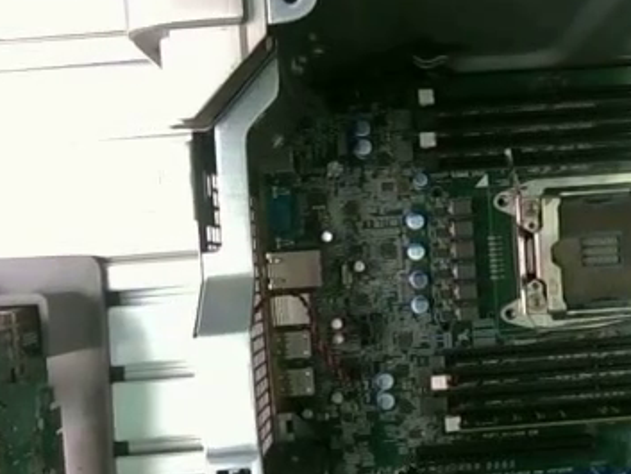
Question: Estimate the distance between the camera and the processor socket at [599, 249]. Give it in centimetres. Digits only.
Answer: 33.6

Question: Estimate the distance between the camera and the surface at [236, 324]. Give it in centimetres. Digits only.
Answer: 20.6

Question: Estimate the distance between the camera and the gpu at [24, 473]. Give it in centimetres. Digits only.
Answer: 31.9

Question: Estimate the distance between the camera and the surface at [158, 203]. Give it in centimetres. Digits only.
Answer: 37.9

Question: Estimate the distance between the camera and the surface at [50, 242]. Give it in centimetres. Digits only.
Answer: 38.5

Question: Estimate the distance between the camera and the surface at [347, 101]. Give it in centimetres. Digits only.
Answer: 35.4

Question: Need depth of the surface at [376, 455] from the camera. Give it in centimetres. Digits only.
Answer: 34.5

